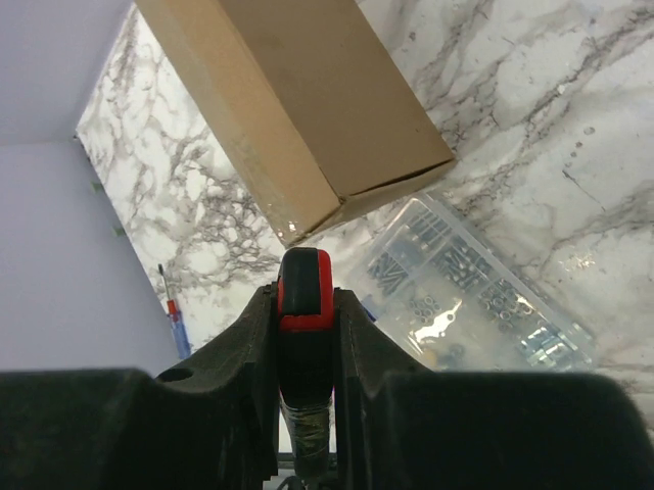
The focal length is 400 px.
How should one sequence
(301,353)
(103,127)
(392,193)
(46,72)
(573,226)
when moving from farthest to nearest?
1. (103,127)
2. (46,72)
3. (573,226)
4. (392,193)
5. (301,353)

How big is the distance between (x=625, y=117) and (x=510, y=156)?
82 millimetres

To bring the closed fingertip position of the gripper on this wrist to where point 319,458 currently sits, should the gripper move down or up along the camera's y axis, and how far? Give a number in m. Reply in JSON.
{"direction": "down", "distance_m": 0.073}

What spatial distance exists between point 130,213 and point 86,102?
21.4 centimetres

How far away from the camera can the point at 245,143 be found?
0.844ft

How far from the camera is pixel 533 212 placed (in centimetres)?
34.0

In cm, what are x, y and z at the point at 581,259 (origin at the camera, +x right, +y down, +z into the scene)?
(20.9, 1.0, 32.9)

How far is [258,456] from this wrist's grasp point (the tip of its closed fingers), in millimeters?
65

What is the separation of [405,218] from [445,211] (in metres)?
0.064

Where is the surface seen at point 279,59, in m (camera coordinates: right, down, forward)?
(-0.032, -0.119, 0.251)

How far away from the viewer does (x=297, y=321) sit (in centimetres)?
12.4

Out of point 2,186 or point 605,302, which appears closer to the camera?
point 605,302

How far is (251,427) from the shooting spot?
3.36 inches

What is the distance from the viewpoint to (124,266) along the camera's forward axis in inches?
31.75

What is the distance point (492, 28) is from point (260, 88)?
205mm

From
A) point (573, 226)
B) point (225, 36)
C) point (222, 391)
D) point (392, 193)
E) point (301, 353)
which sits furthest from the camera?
point (573, 226)

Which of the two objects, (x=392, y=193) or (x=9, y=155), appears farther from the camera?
(x=9, y=155)

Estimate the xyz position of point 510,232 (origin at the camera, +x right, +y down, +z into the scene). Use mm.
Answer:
(161, -14, 356)

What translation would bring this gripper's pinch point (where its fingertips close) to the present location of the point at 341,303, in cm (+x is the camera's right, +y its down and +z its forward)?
(0.9, -0.2, -2.5)

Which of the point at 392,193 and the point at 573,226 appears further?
the point at 573,226

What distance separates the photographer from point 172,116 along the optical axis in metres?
0.586

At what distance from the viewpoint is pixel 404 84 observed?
1.193ft

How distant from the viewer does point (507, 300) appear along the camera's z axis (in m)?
0.364

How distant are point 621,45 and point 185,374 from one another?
1.136 feet

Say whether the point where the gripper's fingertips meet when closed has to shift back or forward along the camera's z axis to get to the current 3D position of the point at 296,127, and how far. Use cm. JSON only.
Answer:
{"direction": "forward", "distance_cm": 8.4}

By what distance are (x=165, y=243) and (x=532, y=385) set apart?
73.4 cm

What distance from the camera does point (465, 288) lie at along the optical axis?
0.386 metres
